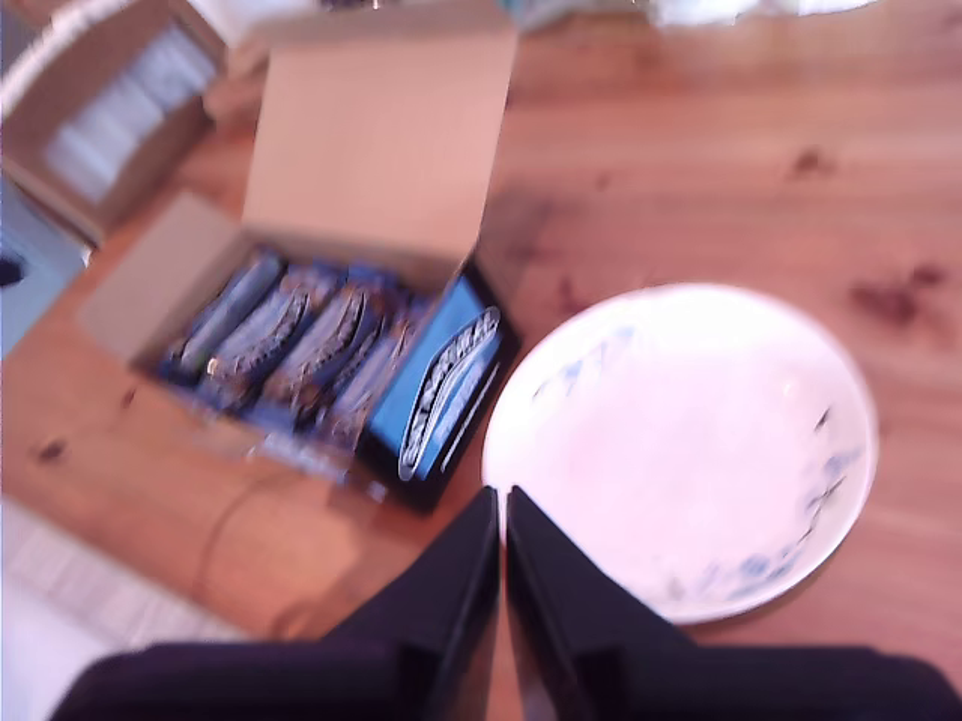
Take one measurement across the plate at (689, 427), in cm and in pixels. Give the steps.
True size: about 18.8 cm
Edge pixels: (552, 333), (839, 542)
Apparent size = sqrt((839 - 552)^2 + (542 - 333)^2) = 355 px
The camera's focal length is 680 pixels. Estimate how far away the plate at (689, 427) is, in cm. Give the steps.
Depth = focal length * true size / apparent size = 680 * 18.8 / 355 = 36.0 cm
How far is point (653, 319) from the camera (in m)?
0.41
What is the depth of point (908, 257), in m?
0.39
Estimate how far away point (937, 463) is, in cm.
32.2
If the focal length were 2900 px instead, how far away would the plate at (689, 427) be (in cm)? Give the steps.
Depth = focal length * true size / apparent size = 2900 * 18.8 / 355 = 153.6 cm
